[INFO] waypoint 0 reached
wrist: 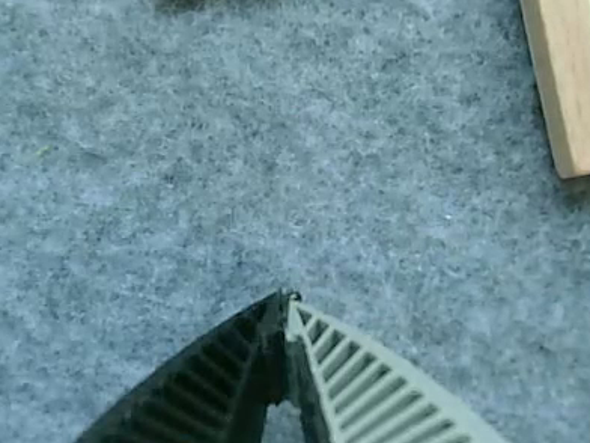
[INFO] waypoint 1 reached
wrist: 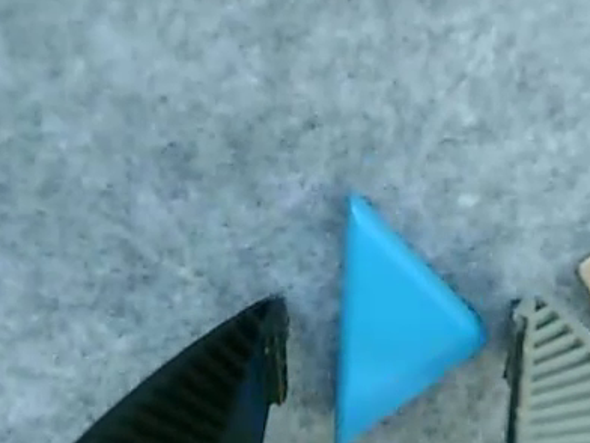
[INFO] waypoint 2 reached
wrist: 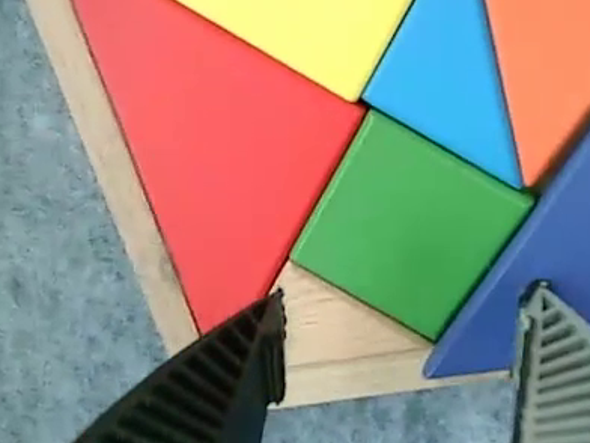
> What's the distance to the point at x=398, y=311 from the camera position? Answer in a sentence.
The depth is 138 millimeters.
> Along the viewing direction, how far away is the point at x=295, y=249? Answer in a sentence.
I'd say 139 millimeters.
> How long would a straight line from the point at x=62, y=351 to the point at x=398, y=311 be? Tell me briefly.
Estimated: 92 millimeters.
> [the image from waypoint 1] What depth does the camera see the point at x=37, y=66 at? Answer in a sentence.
I'd say 103 millimeters.
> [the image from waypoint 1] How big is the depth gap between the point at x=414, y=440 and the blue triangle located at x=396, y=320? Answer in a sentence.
The gap is 23 millimeters.
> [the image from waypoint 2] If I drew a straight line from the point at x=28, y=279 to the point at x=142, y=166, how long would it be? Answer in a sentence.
That's roughly 54 millimeters.
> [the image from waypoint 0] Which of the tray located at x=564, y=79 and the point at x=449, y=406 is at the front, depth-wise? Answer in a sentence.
The point at x=449, y=406 sits closer.
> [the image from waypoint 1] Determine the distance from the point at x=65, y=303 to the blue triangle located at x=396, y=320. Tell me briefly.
About 58 millimeters.
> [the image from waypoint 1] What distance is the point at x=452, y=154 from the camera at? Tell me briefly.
107 millimeters.
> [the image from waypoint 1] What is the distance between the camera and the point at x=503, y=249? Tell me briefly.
114 millimeters, roughly.
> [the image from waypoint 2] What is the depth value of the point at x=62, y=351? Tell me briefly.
About 180 millimeters from the camera.
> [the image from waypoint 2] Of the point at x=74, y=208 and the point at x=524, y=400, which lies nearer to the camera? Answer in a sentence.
The point at x=524, y=400 is closer to the camera.
